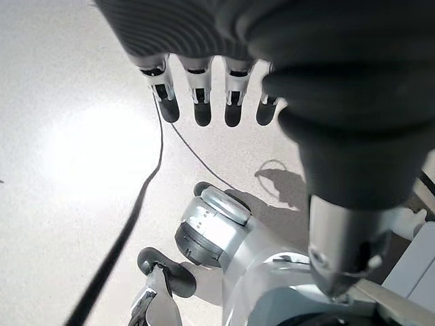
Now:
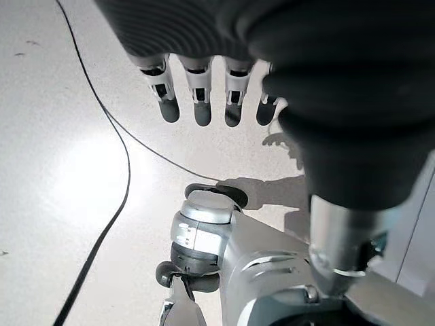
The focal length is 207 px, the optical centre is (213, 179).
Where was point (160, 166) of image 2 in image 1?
[181, 155]
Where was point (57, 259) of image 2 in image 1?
[48, 207]
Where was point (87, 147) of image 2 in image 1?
[120, 112]
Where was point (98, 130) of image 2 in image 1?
[136, 101]
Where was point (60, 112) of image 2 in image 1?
[109, 72]
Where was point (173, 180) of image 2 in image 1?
[188, 172]
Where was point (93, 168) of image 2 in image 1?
[118, 134]
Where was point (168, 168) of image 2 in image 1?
[187, 159]
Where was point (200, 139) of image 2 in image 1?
[226, 144]
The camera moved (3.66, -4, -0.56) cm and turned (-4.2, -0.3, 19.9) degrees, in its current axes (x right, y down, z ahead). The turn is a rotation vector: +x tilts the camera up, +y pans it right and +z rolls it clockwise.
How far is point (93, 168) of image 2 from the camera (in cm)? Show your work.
In image 1: (118, 134)
Lens distortion: small
With the camera's turn undone = (118, 134) rotated by (4.2, 0.3, -19.9) degrees = (106, 154)
Parallax in y = 154 - 168 = -14 px
Pixels from centre = 154 - 179 = -25 px
Depth = (focal length * move down - pixels from centre * move ahead) / parallax = (207 * (-4) - (-25) * (-0.56)) / (-14) = (-828 - 14) / (-14) = -842 / (-14) = 60.1 cm
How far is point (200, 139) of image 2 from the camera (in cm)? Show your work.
In image 1: (226, 144)
Lens distortion: small
With the camera's turn undone = (226, 144) rotated by (4.2, 0.3, -19.9) degrees = (212, 126)
Parallax in y = 126 - 139 = -13 px
Pixels from centre = 126 - 179 = -53 px
Depth = (focal length * move down - pixels from centre * move ahead) / parallax = (207 * (-4) - (-53) * (-0.56)) / (-13) = (-828 - 29.68) / (-13) = -857.68 / (-13) = 66.0 cm
